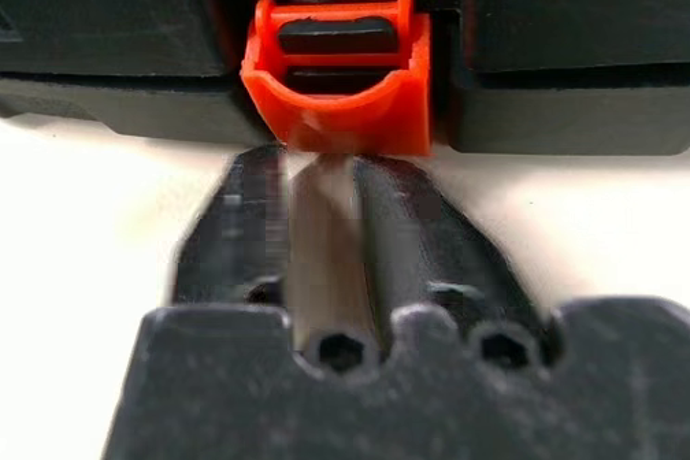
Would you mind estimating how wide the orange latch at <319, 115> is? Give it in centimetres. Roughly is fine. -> Maybe 3 centimetres.
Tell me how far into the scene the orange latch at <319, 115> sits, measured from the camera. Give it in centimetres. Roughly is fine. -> 8 centimetres from the camera.
